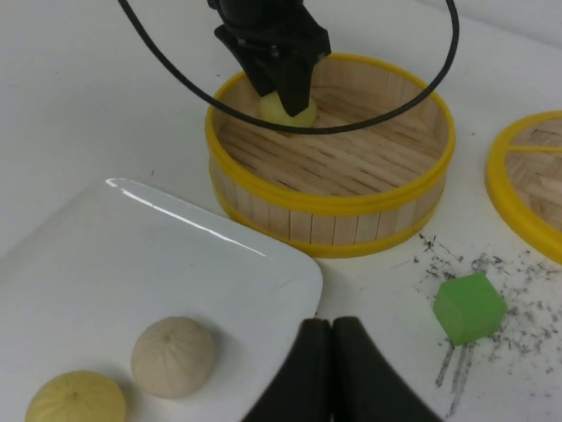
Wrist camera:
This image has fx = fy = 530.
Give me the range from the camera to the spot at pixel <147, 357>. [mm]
340mm
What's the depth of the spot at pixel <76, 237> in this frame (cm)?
45.4cm
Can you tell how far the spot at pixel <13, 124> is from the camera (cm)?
57.1cm
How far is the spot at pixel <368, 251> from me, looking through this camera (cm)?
44.0cm
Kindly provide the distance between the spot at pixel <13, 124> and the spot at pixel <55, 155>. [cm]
7.5cm
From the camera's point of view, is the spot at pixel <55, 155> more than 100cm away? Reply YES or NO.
NO
